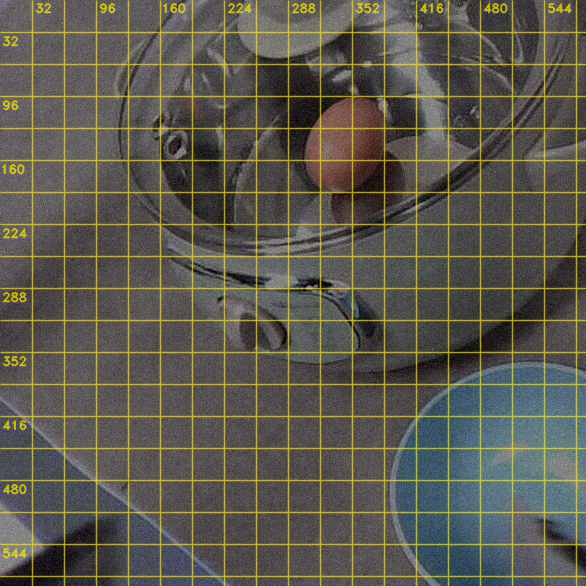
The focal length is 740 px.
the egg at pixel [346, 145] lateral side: Right.
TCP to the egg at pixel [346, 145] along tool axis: 12.6 inches.
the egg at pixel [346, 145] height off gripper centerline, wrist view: 2.0 inches up.
